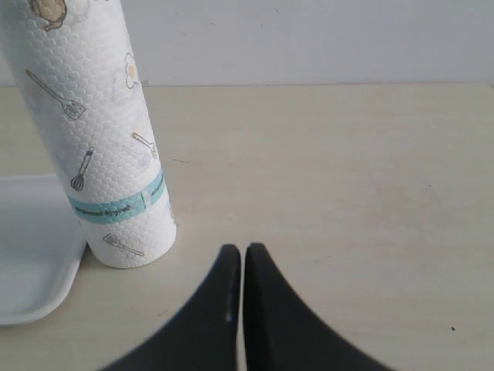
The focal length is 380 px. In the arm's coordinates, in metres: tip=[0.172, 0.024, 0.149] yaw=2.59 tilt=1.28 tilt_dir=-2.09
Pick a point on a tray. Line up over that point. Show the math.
Tray: pixel (32, 254)
Spot straight below the gripper: below the picture
Offset right in the picture ~ -0.210 m
Offset up in the picture ~ 0.163 m
Picture right, in the arm's axes = (cos(yaw), sin(yaw)) = (cos(2.59), sin(2.59)) = (-0.852, 0.524)
Picture up, in the arm's axes = (-sin(yaw), cos(yaw)) = (-0.524, -0.852)
Move = offset right * picture right + offset up * picture up = -0.210 * (-0.852, 0.524) + 0.163 * (-0.524, -0.852) = (0.094, -0.249) m
Goal = tip + move = (0.172, 0.024) + (0.094, -0.249) = (0.266, -0.225) m
Length of the move = sqrt(0.094**2 + (-0.249)**2) = 0.266 m
Lined up before moving (within 0.02 m)? 0.266 >= 0.02, so no
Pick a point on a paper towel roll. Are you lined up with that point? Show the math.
Paper towel roll: pixel (99, 147)
Spot straight below the gripper: below the picture
Offset right in the picture ~ -0.106 m
Offset up in the picture ~ 0.149 m
Picture right, in the arm's axes = (cos(yaw), sin(yaw)) = (cos(2.59), sin(2.59)) = (-0.852, 0.524)
Picture up, in the arm's axes = (-sin(yaw), cos(yaw)) = (-0.524, -0.852)
Move = offset right * picture right + offset up * picture up = -0.106 * (-0.852, 0.524) + 0.149 * (-0.524, -0.852) = (0.012, -0.182) m
Goal = tip + move = (0.172, 0.024) + (0.012, -0.182) = (0.184, -0.158) m
Length of the move = sqrt(0.012**2 + (-0.182)**2) = 0.182 m
Lined up (within 0.02 m)? 0.182 >= 0.02, so no
